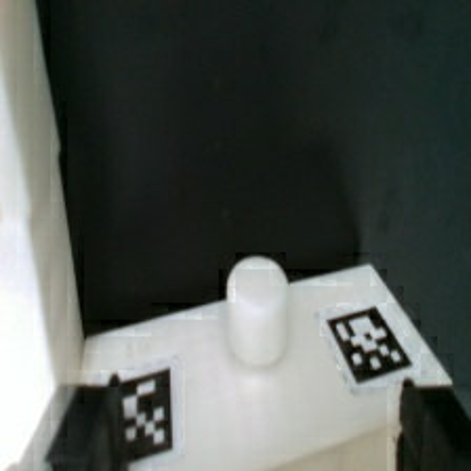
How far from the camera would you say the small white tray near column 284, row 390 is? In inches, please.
The camera is 3.6 in from the small white tray near column 284, row 390.

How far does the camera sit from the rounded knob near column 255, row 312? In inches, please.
Maybe 3.5 in.

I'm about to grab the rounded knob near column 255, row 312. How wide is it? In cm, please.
Just about 1.7 cm.

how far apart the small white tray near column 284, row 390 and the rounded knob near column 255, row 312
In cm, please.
Around 1.5 cm.

